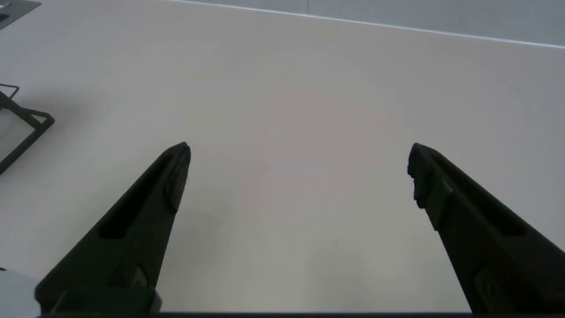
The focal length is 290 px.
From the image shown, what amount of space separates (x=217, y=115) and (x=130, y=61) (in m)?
0.206

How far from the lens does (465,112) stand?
413 mm

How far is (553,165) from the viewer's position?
36.4 cm

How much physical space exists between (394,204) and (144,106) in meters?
0.371

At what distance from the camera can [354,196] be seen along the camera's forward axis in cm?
34.4

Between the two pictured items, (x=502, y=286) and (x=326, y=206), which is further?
(x=326, y=206)

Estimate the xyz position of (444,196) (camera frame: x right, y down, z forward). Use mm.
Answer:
(54, 13, 95)

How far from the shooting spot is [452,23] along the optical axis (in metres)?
0.508

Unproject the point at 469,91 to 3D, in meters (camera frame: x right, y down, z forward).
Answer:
(0.286, -0.101, 0.436)

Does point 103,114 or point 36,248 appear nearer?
point 36,248

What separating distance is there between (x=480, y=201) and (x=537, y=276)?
0.027m

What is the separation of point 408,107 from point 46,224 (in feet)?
1.617

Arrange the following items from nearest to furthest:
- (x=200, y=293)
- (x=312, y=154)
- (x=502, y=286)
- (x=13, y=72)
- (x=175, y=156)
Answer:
(x=502, y=286) → (x=175, y=156) → (x=200, y=293) → (x=312, y=154) → (x=13, y=72)

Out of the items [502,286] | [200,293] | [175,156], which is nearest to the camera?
[502,286]

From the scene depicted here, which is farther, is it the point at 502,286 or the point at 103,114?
the point at 103,114

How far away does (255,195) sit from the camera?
0.346 metres

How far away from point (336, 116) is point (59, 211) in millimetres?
374

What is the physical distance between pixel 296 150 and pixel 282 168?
32mm

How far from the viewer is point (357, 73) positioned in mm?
460

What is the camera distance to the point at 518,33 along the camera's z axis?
49.1 cm

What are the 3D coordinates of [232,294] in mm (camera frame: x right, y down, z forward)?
(-49, 137, 290)

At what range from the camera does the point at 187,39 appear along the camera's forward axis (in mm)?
515

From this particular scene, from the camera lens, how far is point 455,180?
0.314 feet
